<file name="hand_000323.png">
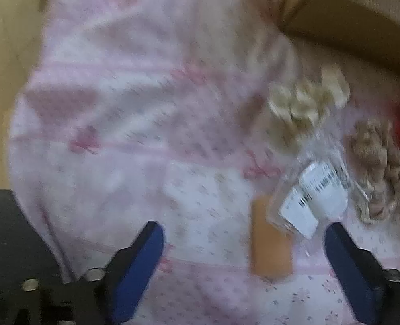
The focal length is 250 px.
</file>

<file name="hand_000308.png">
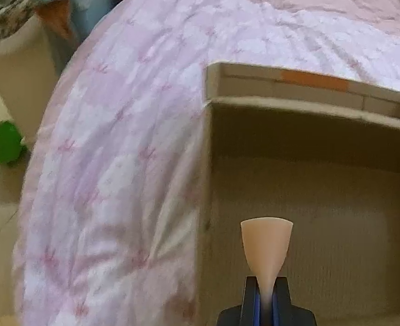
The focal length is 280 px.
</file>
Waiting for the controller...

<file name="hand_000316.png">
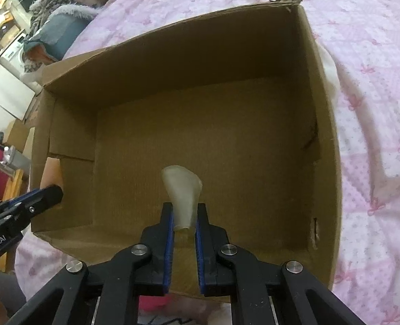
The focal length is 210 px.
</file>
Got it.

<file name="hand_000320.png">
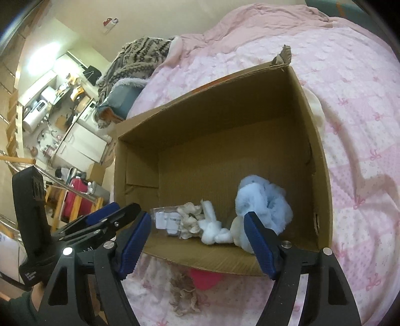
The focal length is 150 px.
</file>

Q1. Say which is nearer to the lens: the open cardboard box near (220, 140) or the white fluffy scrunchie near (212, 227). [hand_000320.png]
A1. the white fluffy scrunchie

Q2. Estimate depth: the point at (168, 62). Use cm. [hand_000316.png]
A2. Somewhere near 17.8 centimetres.

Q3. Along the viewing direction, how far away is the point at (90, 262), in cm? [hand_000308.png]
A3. About 28.5 centimetres.

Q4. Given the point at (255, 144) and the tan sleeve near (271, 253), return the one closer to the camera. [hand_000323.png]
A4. The tan sleeve near (271, 253) is closer.

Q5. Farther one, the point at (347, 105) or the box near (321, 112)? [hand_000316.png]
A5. I'd go with the point at (347, 105).

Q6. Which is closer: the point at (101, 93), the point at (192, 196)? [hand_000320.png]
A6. I'd say the point at (192, 196).

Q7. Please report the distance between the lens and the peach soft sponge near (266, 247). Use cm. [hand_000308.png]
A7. Depth: 10.7 centimetres.

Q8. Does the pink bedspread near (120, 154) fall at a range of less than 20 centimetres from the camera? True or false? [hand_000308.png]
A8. false

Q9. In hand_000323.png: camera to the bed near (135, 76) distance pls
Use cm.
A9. Roughly 16.1 centimetres from the viewpoint.

